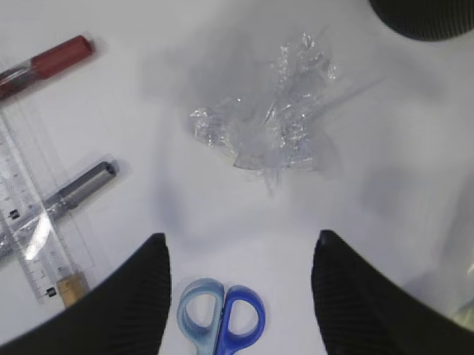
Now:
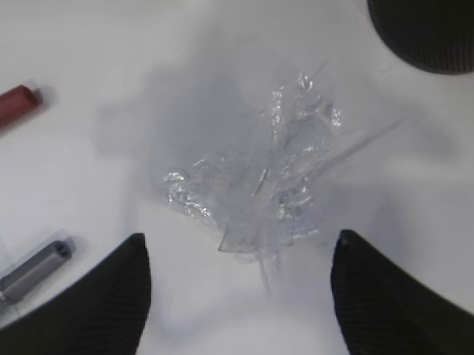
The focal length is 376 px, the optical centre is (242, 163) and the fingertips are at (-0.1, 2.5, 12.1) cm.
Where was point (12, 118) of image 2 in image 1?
[72, 62]
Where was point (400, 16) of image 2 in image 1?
out of view
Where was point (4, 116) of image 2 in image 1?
[66, 60]
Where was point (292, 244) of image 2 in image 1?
[290, 167]
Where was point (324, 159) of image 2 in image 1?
[320, 103]
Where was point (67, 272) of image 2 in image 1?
[110, 188]
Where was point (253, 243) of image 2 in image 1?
[260, 161]
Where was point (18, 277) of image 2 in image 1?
[76, 187]
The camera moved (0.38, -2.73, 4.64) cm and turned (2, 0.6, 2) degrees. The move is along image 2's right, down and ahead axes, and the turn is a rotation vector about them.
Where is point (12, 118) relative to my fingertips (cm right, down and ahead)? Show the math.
Same point in image 1: (72, 62)
Lens distortion: small
Corrected for the turn = (72, 62) rotated by (-2, -0.6, -2) degrees = (66, 82)
Shift in x = 66 − 12 = 54 px
Pixels from centre = 66 − 242 = -176 px
Depth = (focal length × move right − pixels from centre × move ahead) / shift = (376 × 0.38 − (-176) × 4.64) / 54 = (142.88 − (-816.64)) / 54 = 959.52 / 54 = 17.8 cm
Right of the camera = (x − centre x) × depth / focal length = (12 − 242) × 17.8 / 376 = -10.9 cm
Down from the camera = (y − centre y) × depth / focal length = (118 − 163) × 17.8 / 376 = -2.1 cm
From the fingertips = (right, down, depth) − fingertips = (-10.9, -2.1, 17.8) − (-0.1, 2.5, 12.1) = (-10.8, -4.6, 5.7) cm
Between the fingers? no
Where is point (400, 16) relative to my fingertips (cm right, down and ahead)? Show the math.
Same point in image 1: out of view, so can't triangulate
Depth by eye ≈ 17.1 cm
Right of the camera = (x − centre x) × depth / focal length = (400 − 242) × 17.1 / 376 = 7.2 cm
Down from the camera = (y − centre y) × depth / focal length = (16 − 163) × 17.1 / 376 = -6.7 cm
From the fingertips = (right, down, depth) − fingertips = (7.2, -6.7, 17.1) − (-0.1, 2.5, 12.1) = (7.3, -9.2, 5.0) cm
Between the fingers? no
